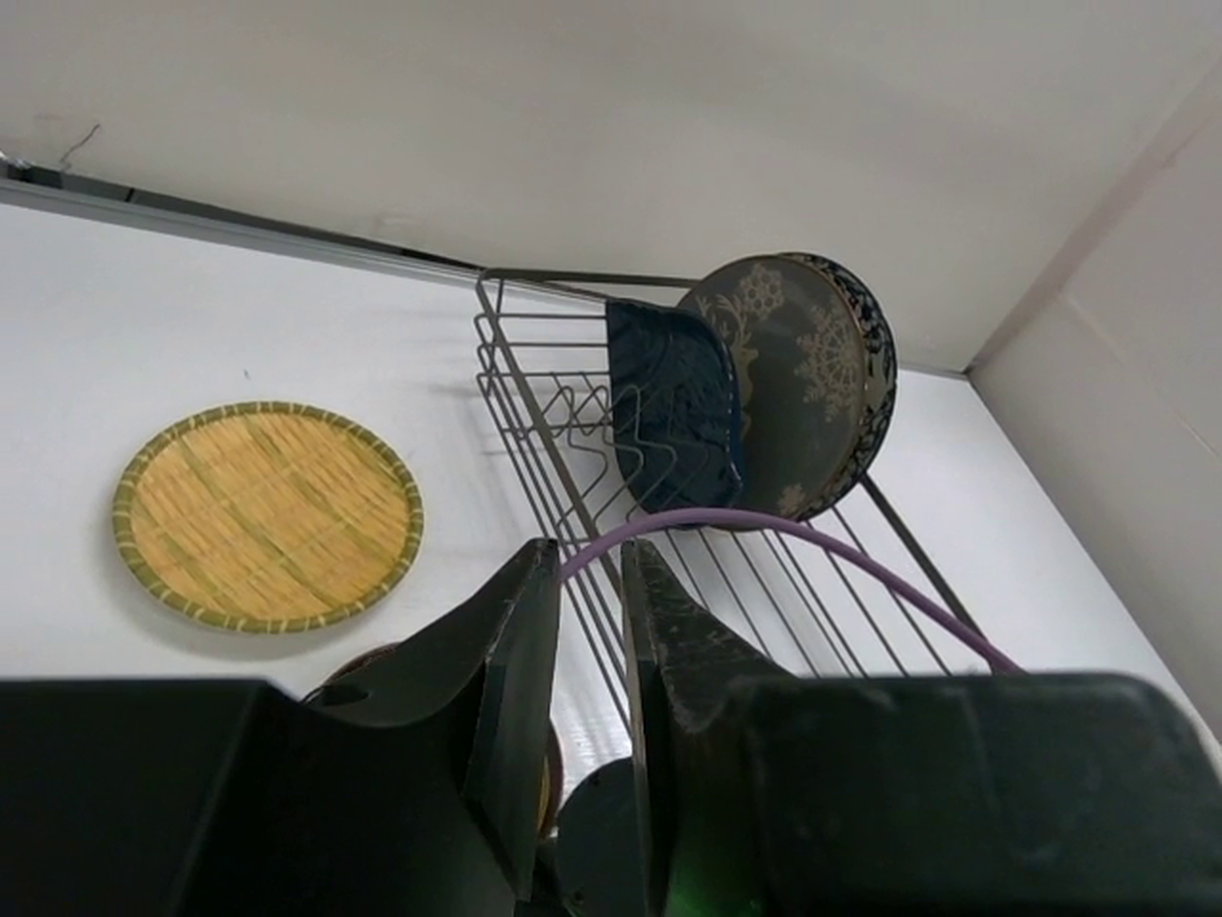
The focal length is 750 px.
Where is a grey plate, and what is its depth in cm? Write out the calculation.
Location: (804, 329)
Edge pixels: (767, 256), (837, 498)
Span in the image = √((837 − 767)² + (498 − 256)²) = 252 px
Actual span ≈ 18.9 cm
Depth = focal length × actual span / span in the image = 750 × 18.9 / 252 = 56.2 cm
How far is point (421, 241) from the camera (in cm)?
71.7
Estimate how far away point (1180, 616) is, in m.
0.783
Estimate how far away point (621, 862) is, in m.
0.232
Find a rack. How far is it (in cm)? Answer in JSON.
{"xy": [795, 600], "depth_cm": 60.9}
